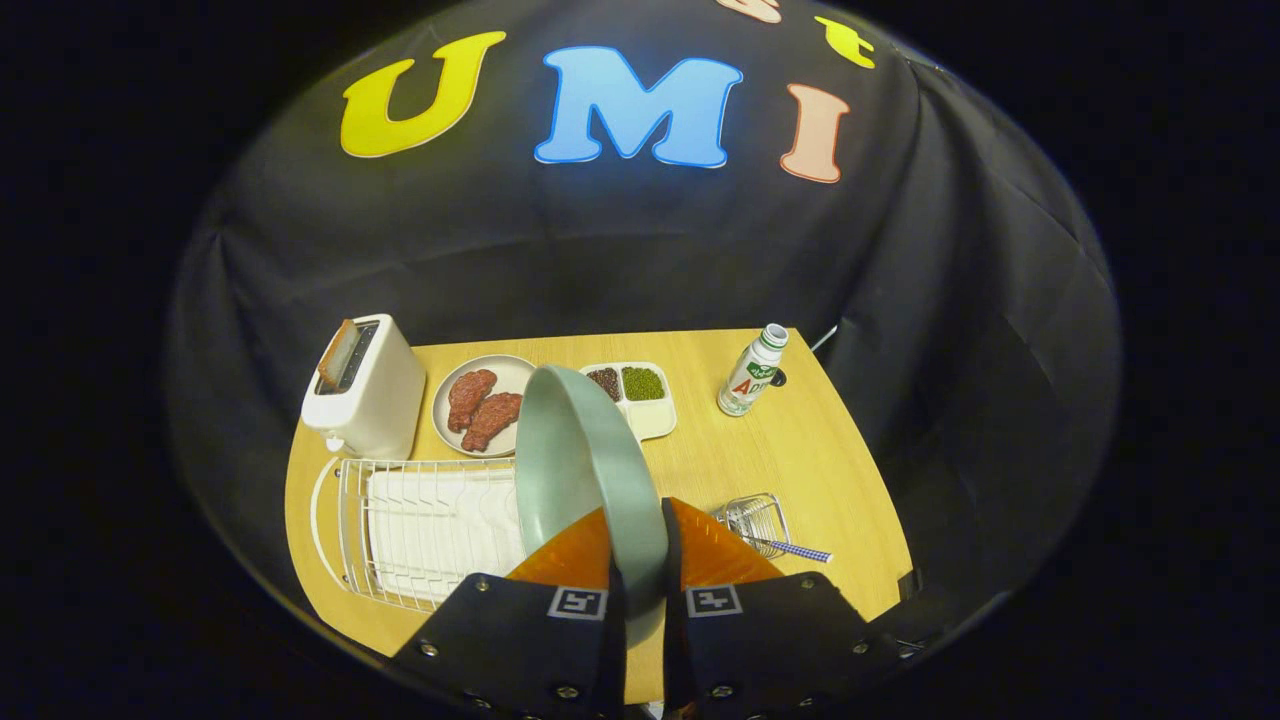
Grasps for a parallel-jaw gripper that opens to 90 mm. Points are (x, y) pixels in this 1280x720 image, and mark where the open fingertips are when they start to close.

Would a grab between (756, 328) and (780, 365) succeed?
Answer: Yes

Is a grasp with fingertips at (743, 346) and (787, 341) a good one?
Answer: Yes

